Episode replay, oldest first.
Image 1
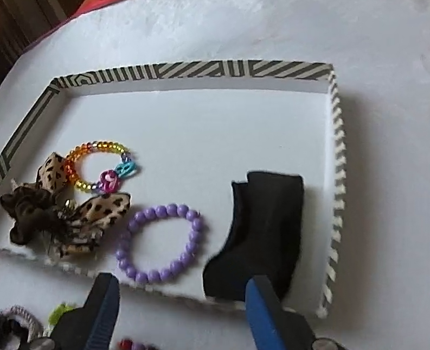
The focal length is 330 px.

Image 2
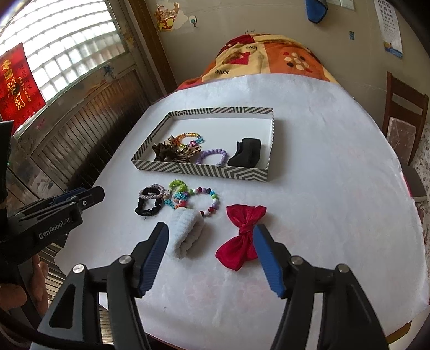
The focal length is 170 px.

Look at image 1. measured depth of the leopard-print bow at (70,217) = 25.5 centimeters
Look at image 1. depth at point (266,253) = 18.0 centimeters
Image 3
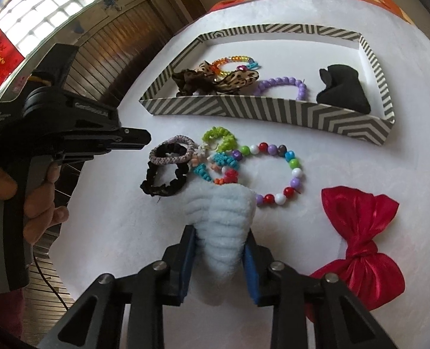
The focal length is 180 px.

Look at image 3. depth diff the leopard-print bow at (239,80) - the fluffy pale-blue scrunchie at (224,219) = 9.9 centimeters
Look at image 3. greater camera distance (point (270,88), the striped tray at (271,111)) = Point (270,88)
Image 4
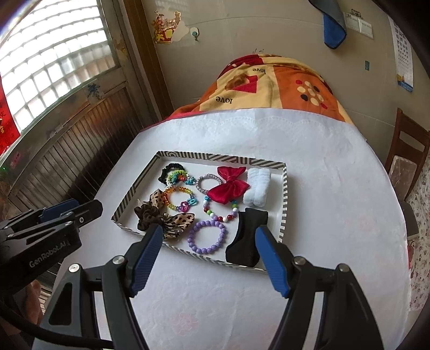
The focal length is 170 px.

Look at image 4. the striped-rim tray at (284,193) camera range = 28.6 centimeters
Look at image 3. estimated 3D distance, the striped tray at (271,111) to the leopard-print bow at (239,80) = 7.1 centimeters
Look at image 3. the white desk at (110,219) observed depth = 21.8 centimeters
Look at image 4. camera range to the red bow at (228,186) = 32.9 centimeters
